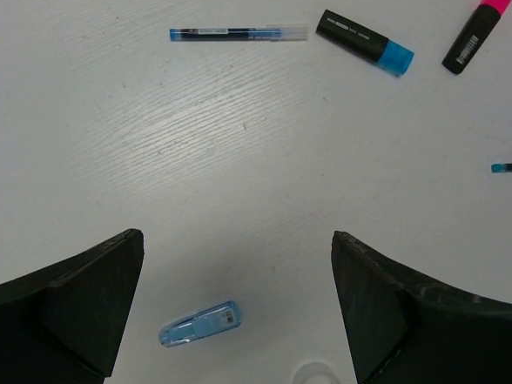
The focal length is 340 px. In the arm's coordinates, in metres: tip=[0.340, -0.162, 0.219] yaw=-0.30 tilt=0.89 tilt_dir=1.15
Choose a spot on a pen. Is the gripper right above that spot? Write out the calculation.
Pen: at (295, 31)
Spot straight below the gripper: (215, 216)
Error right in the picture ~ 0.084 m
Error up in the picture ~ 0.192 m
Picture right, in the arm's axes = (cos(yaw), sin(yaw)) = (cos(-0.30), sin(-0.30)) = (0.955, -0.296)
Picture up, in the arm's axes = (-sin(yaw), cos(yaw)) = (0.296, 0.955)
Move = error right * picture right + error up * picture up = 0.084 * (0.955, -0.296) + 0.192 * (0.296, 0.955) = (0.137, 0.158) m
New position = tip + move = (0.340, -0.162) + (0.137, 0.158) = (0.477, -0.004) m
Length of the move = sqrt(0.137**2 + 0.158**2) = 0.209 m
Lined up (within 0.02 m)? 0.209 >= 0.02, so no
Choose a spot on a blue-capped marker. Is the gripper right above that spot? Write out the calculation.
Blue-capped marker: at (374, 48)
Spot straight below the gripper: (215, 216)
Error right in the picture ~ 0.164 m
Error up in the picture ~ 0.173 m
Picture right, in the arm's axes = (cos(yaw), sin(yaw)) = (cos(-0.30), sin(-0.30)) = (0.955, -0.296)
Picture up, in the arm's axes = (-sin(yaw), cos(yaw)) = (0.296, 0.955)
Move = error right * picture right + error up * picture up = 0.164 * (0.955, -0.296) + 0.173 * (0.296, 0.955) = (0.208, 0.117) m
New position = tip + move = (0.340, -0.162) + (0.208, 0.117) = (0.548, -0.045) m
Length of the move = sqrt(0.208**2 + 0.117**2) = 0.239 m
Lined up (within 0.02 m)? 0.239 >= 0.02, so no
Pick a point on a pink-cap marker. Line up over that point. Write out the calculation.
Pink-cap marker: at (496, 1)
Spot straight below the gripper: (215, 216)
Error right in the picture ~ 0.300 m
Error up in the picture ~ 0.229 m
Picture right, in the arm's axes = (cos(yaw), sin(yaw)) = (cos(-0.30), sin(-0.30)) = (0.955, -0.296)
Picture up, in the arm's axes = (-sin(yaw), cos(yaw)) = (0.296, 0.955)
Move = error right * picture right + error up * picture up = 0.300 * (0.955, -0.296) + 0.229 * (0.296, 0.955) = (0.354, 0.130) m
New position = tip + move = (0.340, -0.162) + (0.354, 0.130) = (0.694, -0.032) m
Length of the move = sqrt(0.354**2 + 0.130**2) = 0.377 m
Lined up already (within 0.02 m)? 0.377 >= 0.02, so no
